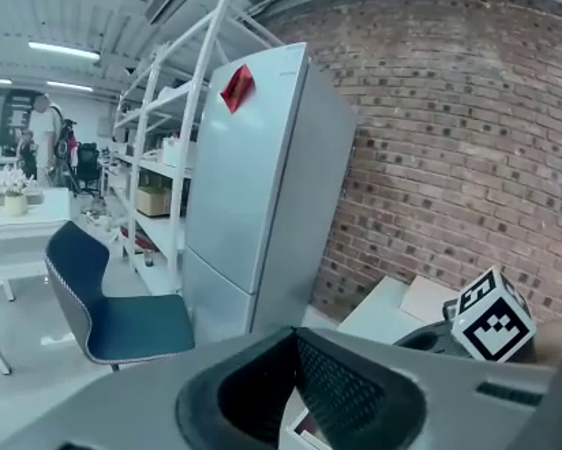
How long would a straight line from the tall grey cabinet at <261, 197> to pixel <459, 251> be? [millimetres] 885
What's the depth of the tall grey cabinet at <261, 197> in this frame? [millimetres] 638
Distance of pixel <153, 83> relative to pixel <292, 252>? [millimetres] 1693
